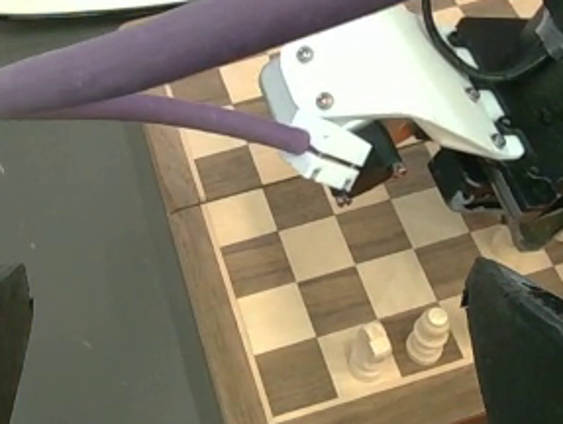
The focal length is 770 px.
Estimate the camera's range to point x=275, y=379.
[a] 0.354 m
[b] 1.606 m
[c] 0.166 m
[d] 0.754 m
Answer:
[a]
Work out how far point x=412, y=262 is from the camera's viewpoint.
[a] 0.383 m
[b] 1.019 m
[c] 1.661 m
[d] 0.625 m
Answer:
[a]
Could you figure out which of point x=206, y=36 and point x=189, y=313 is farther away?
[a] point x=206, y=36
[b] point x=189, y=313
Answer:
[b]
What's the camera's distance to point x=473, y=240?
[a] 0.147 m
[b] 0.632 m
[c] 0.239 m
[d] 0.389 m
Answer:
[d]
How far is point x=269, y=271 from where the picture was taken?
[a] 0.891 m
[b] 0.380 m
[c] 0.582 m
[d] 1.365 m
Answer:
[b]
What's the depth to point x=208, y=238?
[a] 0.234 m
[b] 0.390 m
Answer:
[b]
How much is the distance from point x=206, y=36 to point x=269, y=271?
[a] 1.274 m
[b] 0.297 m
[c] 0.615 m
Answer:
[b]
